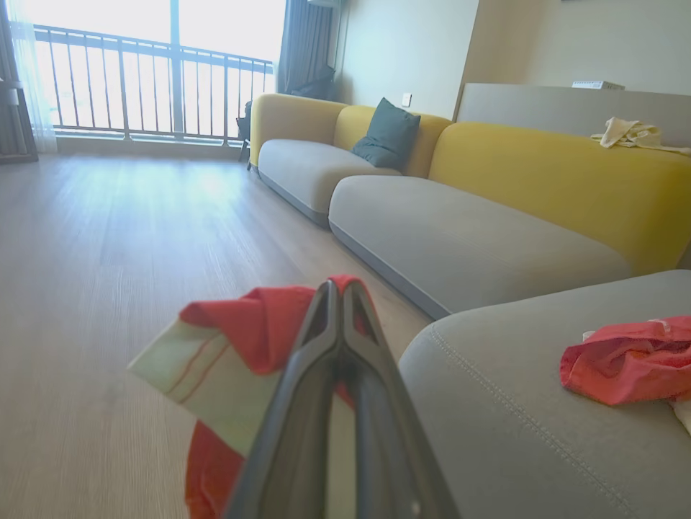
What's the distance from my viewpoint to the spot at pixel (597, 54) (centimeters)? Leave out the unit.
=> 158
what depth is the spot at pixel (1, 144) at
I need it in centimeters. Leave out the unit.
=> 227
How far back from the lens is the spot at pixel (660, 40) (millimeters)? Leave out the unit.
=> 1363
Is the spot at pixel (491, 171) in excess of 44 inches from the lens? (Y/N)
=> Y
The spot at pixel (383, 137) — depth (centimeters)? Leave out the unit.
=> 205
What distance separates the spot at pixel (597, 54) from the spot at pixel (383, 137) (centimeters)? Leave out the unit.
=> 112
